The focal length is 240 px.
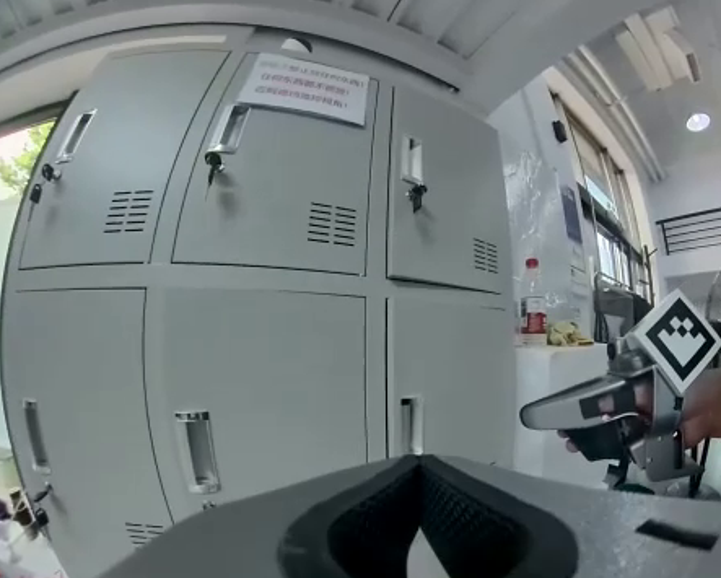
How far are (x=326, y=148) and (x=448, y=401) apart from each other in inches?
17.98

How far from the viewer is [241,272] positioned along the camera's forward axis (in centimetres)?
31.8

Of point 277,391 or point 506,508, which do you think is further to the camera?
point 277,391

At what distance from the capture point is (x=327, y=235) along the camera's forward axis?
0.362 meters

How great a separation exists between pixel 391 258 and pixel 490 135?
0.460m

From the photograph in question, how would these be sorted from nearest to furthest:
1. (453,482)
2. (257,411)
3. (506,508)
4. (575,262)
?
(506,508)
(453,482)
(257,411)
(575,262)

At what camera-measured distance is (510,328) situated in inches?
17.02

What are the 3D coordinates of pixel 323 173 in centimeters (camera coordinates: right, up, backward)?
(-6.0, 17.7, -37.8)

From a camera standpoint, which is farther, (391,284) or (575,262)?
(575,262)

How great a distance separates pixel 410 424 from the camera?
33.4cm

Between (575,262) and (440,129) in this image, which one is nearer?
(440,129)

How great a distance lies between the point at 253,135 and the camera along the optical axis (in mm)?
357

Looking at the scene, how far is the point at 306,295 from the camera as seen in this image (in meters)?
0.335

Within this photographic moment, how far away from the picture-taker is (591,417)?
0.134m

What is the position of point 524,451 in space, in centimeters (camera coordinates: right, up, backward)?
(34.7, -34.8, -37.7)

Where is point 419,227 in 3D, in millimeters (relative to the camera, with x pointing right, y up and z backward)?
(94, 104, -401)

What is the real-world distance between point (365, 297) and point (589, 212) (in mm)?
3263

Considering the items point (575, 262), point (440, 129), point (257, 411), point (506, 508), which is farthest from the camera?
point (575, 262)

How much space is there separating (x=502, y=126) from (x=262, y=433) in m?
1.899

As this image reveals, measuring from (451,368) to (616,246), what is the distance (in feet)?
13.438

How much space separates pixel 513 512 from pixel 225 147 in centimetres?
47.3

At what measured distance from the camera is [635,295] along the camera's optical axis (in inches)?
45.01

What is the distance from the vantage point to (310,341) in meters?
0.324
